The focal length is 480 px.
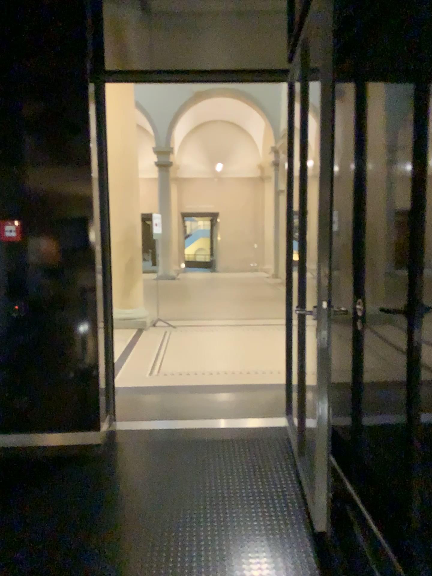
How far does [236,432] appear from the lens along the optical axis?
3.43 metres

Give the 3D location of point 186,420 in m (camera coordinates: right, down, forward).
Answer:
(-0.22, 1.07, 3.67)

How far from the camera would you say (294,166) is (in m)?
3.06

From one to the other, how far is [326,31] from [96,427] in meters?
2.74

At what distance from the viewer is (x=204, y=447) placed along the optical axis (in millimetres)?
3217

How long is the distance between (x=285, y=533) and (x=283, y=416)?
1.22 metres

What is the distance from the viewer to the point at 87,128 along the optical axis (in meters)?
3.09

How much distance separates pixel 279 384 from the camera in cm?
452

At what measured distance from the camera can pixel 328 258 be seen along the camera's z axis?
2145 mm

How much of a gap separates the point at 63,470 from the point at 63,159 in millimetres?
1951

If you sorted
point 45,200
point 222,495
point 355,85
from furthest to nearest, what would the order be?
point 45,200 → point 222,495 → point 355,85

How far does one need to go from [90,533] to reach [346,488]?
50.0 inches

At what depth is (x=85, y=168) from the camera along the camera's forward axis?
3.12m

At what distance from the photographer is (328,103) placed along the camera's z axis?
209cm

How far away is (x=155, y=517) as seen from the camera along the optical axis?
2475mm

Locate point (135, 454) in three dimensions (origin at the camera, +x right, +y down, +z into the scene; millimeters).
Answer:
(-525, 1133, 3127)

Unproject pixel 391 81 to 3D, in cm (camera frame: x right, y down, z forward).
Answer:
(73, -83, 198)

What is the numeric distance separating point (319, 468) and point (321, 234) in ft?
3.52

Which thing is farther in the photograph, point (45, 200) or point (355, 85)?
point (45, 200)

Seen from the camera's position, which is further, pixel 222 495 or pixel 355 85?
pixel 222 495

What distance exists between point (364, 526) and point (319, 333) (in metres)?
0.94

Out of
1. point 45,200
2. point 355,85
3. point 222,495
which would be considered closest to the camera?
point 355,85
